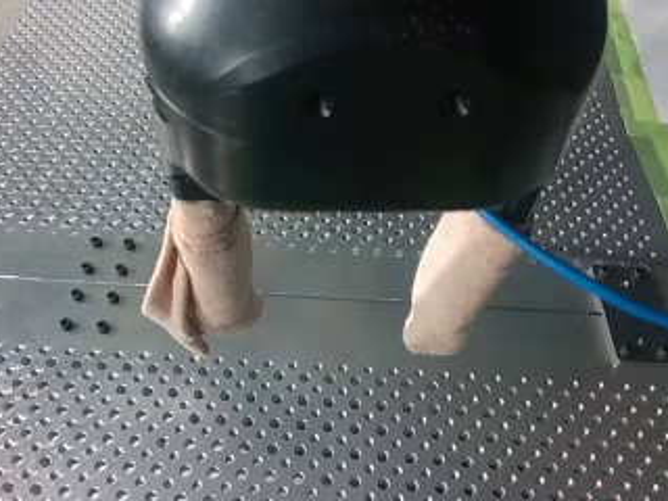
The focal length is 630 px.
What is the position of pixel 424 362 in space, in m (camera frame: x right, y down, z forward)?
(0.073, 0.090, 0.514)

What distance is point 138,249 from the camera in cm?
57.3

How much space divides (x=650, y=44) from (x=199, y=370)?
0.716m

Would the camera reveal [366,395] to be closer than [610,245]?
Yes

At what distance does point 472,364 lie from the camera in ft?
1.693

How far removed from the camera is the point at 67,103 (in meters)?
0.705

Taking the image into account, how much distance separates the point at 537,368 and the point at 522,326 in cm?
4.0

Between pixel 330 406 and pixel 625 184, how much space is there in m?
0.394

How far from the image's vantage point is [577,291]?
57.2cm

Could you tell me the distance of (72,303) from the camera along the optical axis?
53.0 cm

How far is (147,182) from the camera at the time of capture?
632 mm

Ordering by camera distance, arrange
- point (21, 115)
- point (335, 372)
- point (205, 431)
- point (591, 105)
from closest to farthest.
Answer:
point (205, 431) → point (335, 372) → point (21, 115) → point (591, 105)

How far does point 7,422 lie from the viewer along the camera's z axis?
45.7cm

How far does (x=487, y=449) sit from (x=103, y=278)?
34.7 centimetres

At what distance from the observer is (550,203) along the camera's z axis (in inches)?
25.31

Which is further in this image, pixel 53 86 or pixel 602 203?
pixel 53 86

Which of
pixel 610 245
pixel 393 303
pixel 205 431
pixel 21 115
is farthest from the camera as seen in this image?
pixel 21 115

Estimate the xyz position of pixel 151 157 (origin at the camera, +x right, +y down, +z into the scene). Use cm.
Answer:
(-19.1, -9.7, 65.7)

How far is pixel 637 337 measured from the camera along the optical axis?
0.538m

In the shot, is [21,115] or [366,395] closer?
[366,395]

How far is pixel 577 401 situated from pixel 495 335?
3.13 inches

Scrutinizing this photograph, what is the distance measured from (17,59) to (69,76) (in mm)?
77

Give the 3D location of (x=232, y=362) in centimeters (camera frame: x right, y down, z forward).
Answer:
(-8.1, 9.0, 50.3)
